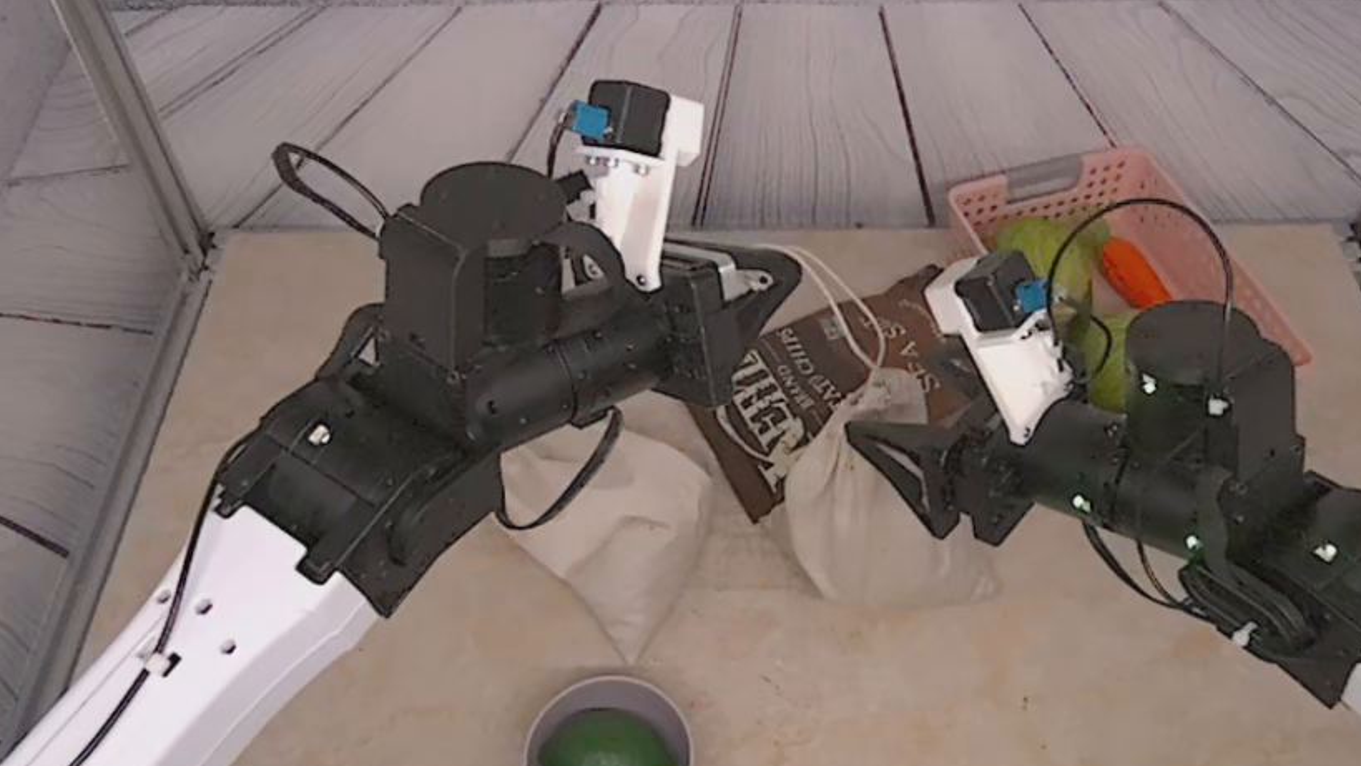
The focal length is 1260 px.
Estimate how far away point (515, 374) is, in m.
0.53
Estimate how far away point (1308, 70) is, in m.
1.14
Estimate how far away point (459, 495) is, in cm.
48.4
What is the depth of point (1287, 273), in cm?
122.4
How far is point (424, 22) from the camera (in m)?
1.10
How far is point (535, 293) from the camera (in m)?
0.49
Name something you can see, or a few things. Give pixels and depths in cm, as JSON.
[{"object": "grey bowl", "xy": [615, 758], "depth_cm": 82.7}, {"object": "green avocado", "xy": [615, 761], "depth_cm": 82.7}]
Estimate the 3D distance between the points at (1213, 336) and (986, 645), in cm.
47.2
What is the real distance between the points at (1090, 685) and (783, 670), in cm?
22.8
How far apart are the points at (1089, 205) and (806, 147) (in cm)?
28.2
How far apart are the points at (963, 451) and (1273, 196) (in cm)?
78.0
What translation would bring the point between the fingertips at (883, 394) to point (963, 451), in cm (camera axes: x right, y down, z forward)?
2.7, 2.3, -9.6
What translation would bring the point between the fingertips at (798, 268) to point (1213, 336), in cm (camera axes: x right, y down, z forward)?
17.7, 3.4, -9.2
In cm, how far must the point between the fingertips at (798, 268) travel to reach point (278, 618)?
31.1
